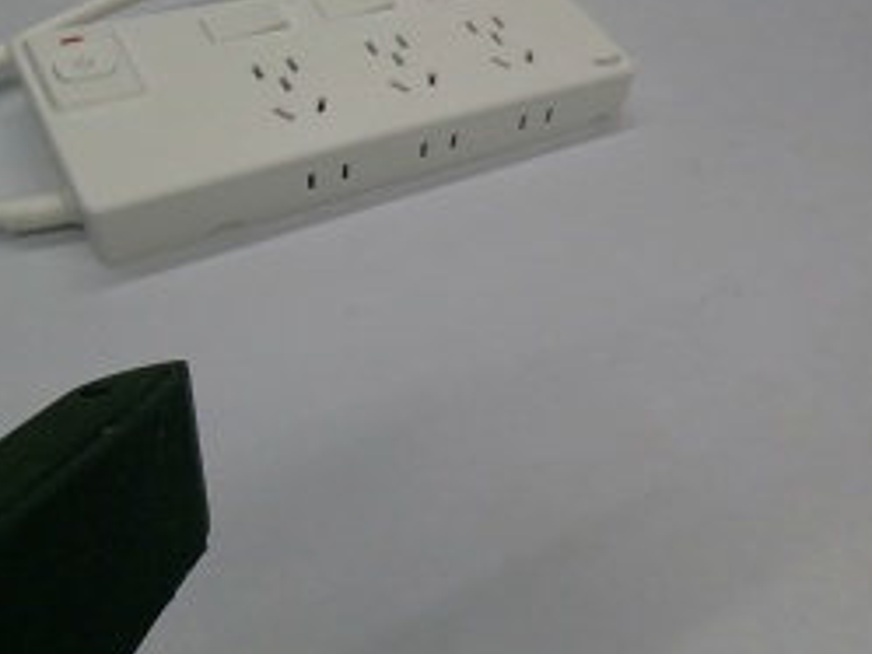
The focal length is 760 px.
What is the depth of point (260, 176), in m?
0.244
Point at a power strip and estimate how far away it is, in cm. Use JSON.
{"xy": [236, 110], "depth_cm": 25.3}
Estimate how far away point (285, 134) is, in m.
0.251
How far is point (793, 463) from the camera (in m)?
0.252
